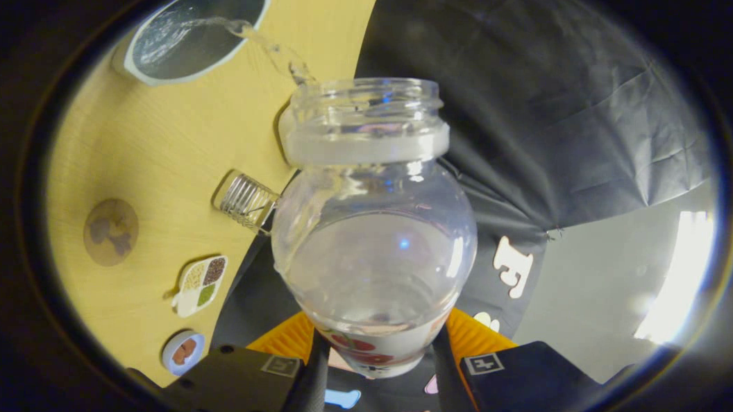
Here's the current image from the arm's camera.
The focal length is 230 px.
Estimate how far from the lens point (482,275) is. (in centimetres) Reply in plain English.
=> That's 95.2 cm.
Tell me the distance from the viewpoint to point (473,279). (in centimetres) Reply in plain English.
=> Point (473,279) sits about 92.9 cm away.
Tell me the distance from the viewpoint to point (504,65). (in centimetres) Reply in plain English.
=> Somewhere near 48.3 cm.
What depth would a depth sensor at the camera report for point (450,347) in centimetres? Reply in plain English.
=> The depth is 7.9 cm.
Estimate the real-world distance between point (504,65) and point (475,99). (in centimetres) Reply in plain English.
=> My estimate is 21.5 cm.
